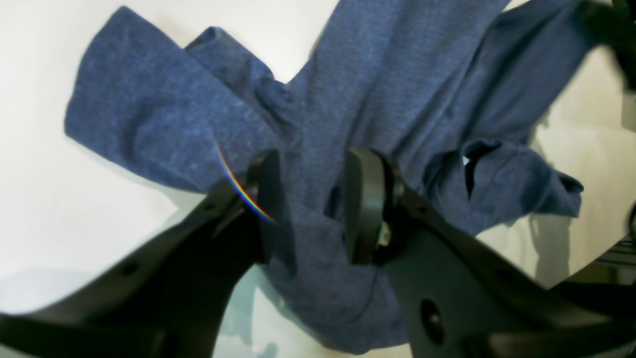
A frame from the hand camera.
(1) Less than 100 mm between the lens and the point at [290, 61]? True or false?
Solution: False
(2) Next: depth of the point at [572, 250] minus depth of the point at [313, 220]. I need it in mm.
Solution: ~196 mm
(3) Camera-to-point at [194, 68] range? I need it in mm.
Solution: ~129 mm
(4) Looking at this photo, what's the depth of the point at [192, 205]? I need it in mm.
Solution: ~166 mm
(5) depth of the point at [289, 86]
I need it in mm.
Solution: ~187 mm
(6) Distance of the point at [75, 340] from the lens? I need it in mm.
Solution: ~40 mm
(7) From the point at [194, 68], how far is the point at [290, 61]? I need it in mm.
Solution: ~81 mm
